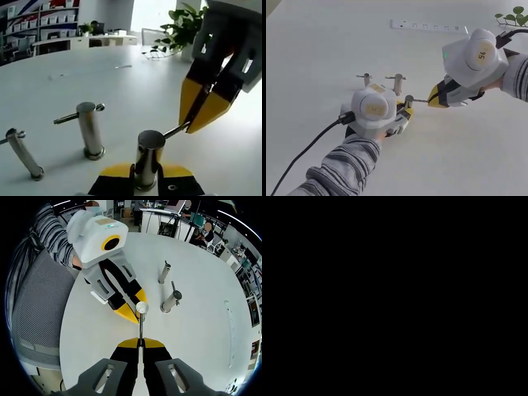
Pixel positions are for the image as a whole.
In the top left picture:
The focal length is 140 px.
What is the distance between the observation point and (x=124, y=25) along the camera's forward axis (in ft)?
13.80

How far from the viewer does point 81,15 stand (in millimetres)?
4018

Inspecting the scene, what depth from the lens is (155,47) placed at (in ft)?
2.15

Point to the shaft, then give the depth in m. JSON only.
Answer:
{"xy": [146, 155], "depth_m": 0.088}

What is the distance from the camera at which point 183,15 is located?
616 millimetres

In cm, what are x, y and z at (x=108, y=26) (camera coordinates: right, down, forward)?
(-95.5, -288.4, 494.4)

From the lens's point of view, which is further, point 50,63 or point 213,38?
point 50,63

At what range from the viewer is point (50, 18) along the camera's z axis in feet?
11.15

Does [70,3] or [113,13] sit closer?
[70,3]

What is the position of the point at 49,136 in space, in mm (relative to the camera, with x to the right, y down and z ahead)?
(-118, 53, 164)

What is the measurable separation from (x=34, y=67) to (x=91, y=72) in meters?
0.31

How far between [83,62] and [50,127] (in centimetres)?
40.1

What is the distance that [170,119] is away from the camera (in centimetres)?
22.2

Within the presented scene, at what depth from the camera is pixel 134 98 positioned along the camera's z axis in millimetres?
281

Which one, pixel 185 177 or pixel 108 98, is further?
pixel 108 98

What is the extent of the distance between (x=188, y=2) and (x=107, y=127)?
2.91m

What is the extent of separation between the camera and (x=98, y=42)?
145.06 inches

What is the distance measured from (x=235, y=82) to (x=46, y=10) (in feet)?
16.88
